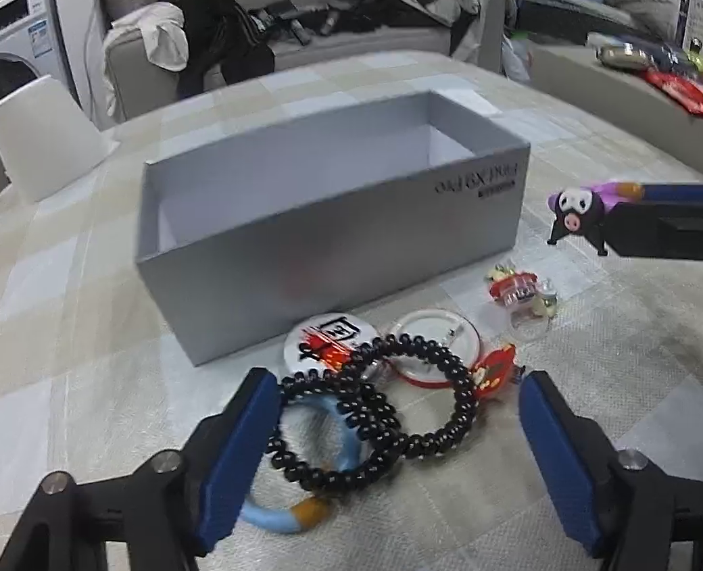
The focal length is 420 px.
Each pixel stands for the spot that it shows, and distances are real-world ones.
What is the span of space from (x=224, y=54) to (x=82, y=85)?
0.51 meters

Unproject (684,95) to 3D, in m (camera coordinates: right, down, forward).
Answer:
(0.322, -0.188, 0.279)

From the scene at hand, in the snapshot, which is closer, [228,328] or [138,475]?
[138,475]

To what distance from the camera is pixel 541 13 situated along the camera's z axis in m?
1.57

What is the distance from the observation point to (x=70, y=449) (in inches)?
5.97

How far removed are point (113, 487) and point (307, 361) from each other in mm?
106

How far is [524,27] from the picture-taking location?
1.72 meters

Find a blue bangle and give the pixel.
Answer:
(288,516)

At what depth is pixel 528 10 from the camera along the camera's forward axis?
5.381ft

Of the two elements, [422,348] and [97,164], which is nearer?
[422,348]

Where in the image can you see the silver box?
(329, 232)

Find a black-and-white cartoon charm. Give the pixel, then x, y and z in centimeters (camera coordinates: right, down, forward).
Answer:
[576, 208], at (7.4, -2.5, 12.2)

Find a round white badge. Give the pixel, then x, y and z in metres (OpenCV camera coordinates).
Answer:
(329,340), at (-0.010, 0.024, 0.179)

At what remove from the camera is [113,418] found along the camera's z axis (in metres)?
0.16

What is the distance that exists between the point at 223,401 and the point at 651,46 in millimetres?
619

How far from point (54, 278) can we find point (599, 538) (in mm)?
328

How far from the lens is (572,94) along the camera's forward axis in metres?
0.40

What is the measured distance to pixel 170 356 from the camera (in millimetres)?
190

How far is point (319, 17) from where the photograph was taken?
1.15m

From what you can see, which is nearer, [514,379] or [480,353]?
[514,379]

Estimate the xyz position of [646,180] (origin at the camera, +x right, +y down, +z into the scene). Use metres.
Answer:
(0.235, -0.084, 0.266)
